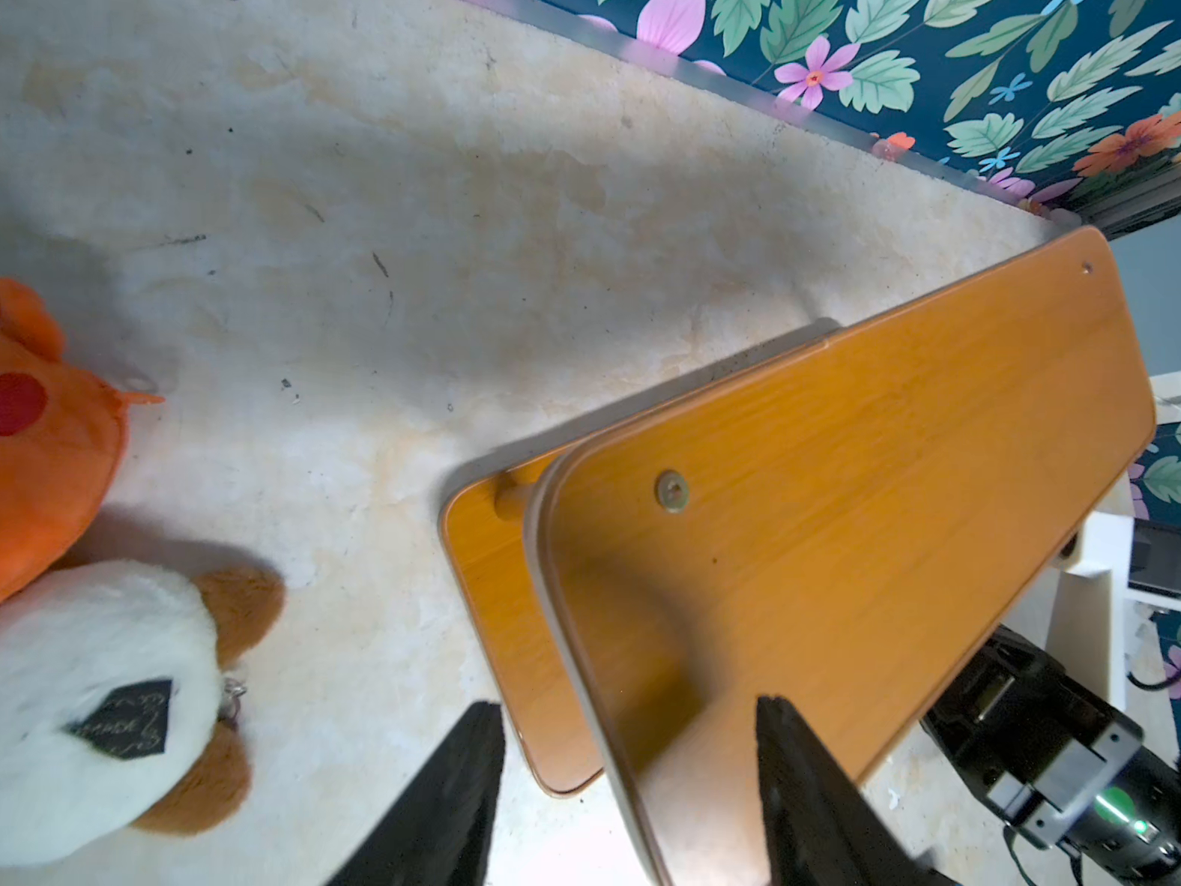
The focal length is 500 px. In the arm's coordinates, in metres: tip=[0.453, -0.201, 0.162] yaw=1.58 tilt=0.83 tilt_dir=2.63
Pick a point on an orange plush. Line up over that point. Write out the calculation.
Orange plush: at (44, 447)
Going straight down, the gripper lands at: (639, 723)
Gap right in the picture ≈ -0.127 m
Gap up in the picture ≈ 0.056 m
Picture right, in the arm's axes = (cos(yaw), sin(yaw)) = (cos(1.58), sin(1.58)) = (-0.009, 1.000)
Picture up, in the arm's axes = (-sin(yaw), cos(yaw)) = (-1.000, -0.009)
Move = gap right × picture right + gap up × picture up = -0.127 × (-0.009, 1.000) + 0.056 × (-1.000, -0.009) = (-0.055, -0.128) m
Target = tip + move = (0.453, -0.201) + (-0.055, -0.128) = (0.398, -0.329) m
Distance to move = √((-0.055)² + (-0.128)²) = 0.139 m
Lined up before the move (within 0.02 m)? 0.139 ≥ 0.02, so no
